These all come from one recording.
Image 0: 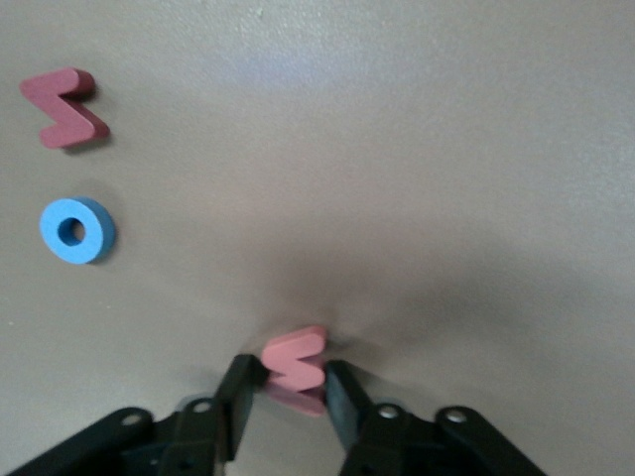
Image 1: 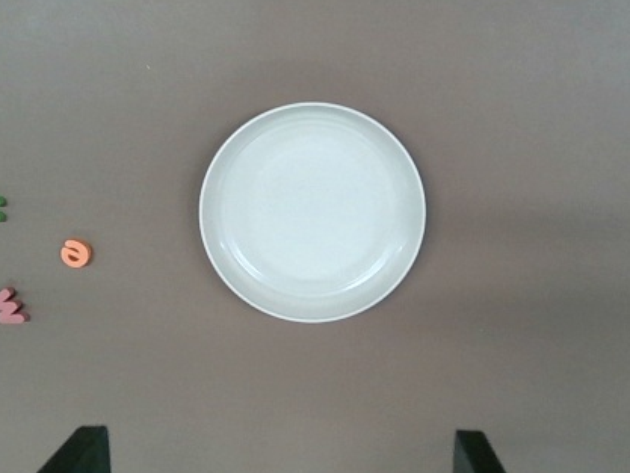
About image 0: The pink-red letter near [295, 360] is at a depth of 5.8 inches.
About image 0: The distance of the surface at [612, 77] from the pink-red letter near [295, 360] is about 5.7 inches.
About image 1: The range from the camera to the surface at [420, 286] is 21.9 inches.
